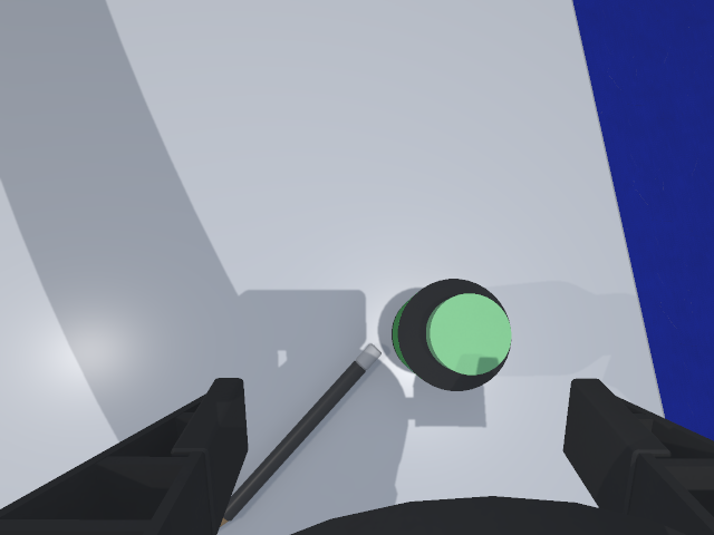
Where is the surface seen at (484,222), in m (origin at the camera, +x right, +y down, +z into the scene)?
(0.077, -0.027, 0.292)

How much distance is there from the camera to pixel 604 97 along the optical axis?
1033 millimetres

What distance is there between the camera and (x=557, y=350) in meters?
0.281

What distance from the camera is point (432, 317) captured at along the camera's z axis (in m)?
0.184

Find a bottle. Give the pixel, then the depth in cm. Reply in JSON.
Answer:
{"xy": [453, 334], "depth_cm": 17.9}

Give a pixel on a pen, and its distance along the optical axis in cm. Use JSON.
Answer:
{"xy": [300, 431], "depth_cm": 26.9}

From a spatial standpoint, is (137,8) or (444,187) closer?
(444,187)

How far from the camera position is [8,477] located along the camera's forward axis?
27.8cm

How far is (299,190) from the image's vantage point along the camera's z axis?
0.298m

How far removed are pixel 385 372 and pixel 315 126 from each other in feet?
0.515

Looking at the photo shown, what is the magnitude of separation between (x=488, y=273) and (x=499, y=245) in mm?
18

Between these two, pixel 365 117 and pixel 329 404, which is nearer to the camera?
pixel 329 404

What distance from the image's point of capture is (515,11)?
0.311 m

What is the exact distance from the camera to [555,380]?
0.278 meters

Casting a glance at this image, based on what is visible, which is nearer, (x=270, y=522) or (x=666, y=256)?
(x=270, y=522)

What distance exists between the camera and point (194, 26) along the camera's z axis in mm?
315

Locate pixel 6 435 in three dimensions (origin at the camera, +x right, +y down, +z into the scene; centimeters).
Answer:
(-20.3, 9.7, 28.1)

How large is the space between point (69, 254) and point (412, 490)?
24.6cm

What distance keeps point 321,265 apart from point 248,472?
0.125 meters
